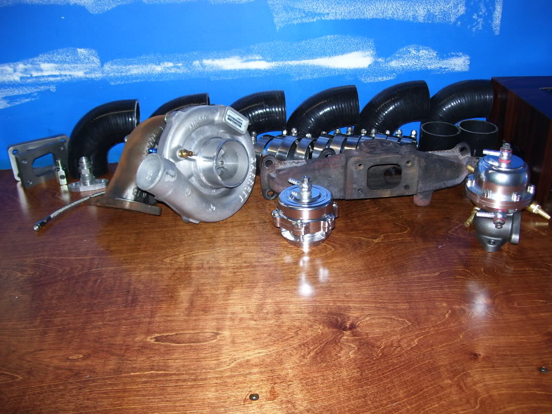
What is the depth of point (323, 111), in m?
1.079
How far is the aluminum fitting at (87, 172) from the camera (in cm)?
101.7
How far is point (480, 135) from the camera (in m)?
1.086
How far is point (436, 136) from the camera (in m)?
1.062
